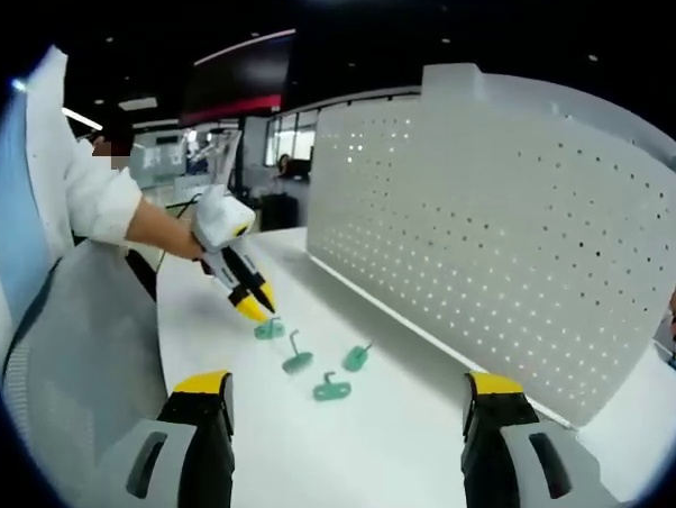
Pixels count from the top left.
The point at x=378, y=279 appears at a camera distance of 43 cm.
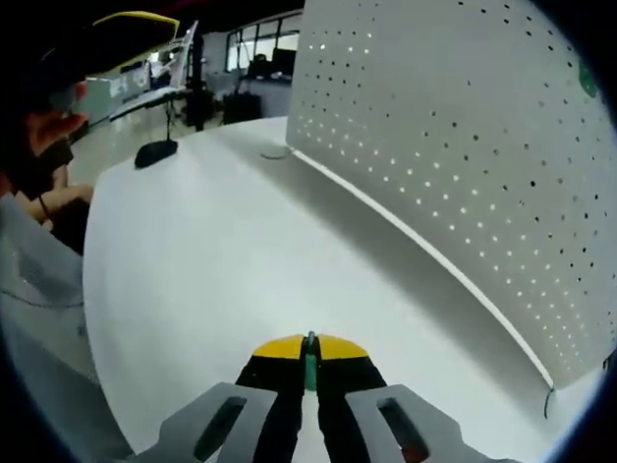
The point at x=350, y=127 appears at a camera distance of 25 cm.
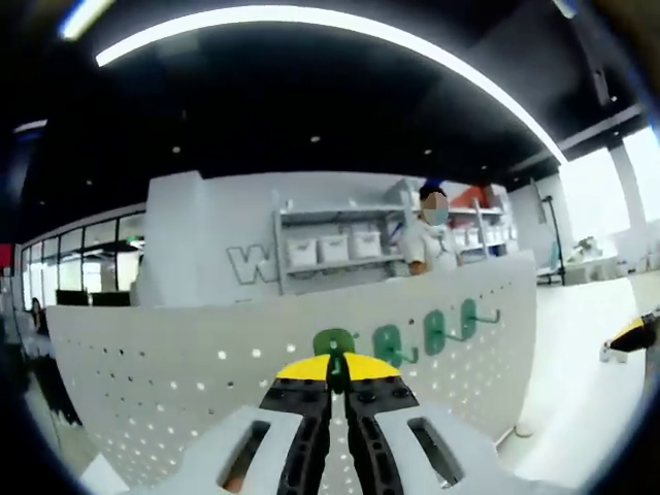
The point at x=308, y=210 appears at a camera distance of 215 cm.
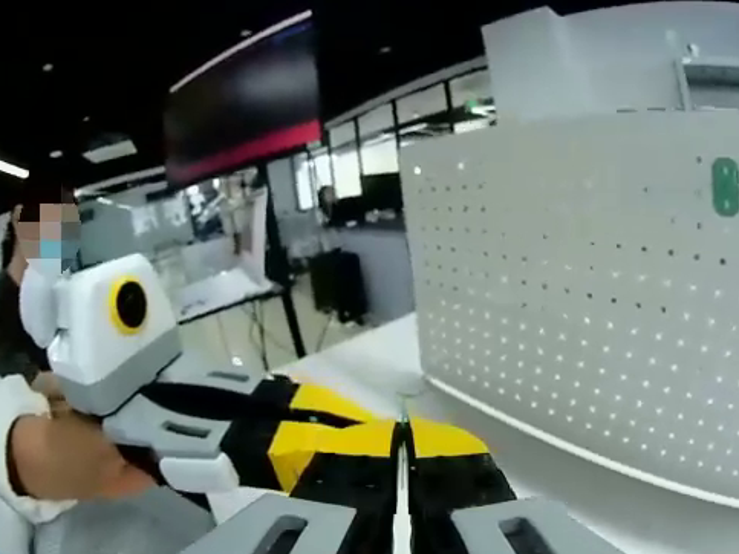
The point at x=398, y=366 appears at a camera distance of 58 cm.
